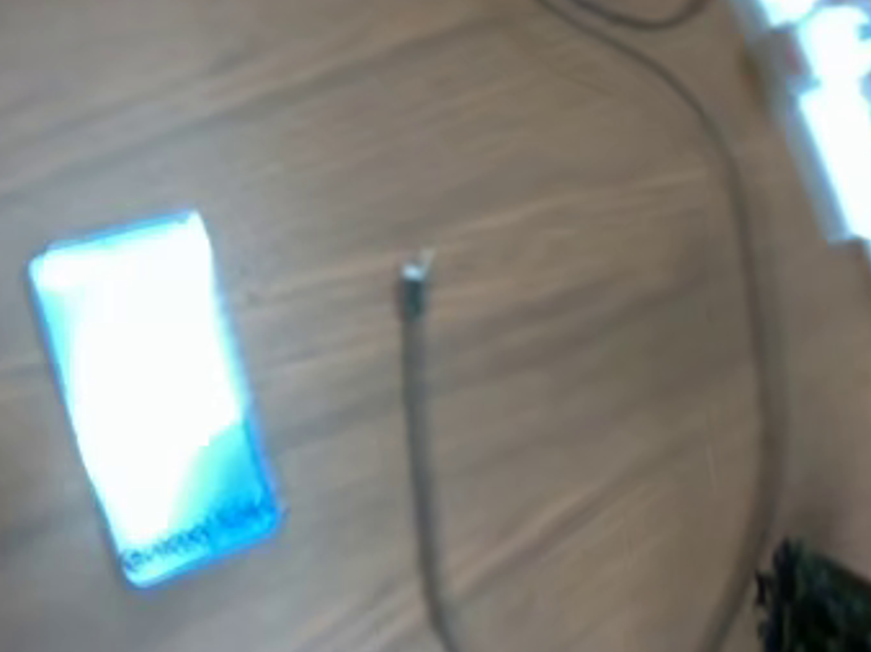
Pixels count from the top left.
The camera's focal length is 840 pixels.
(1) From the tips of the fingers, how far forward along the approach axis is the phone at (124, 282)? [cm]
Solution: 28.3 cm.
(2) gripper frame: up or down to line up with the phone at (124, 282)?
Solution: Down.
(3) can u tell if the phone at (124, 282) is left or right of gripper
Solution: Left.
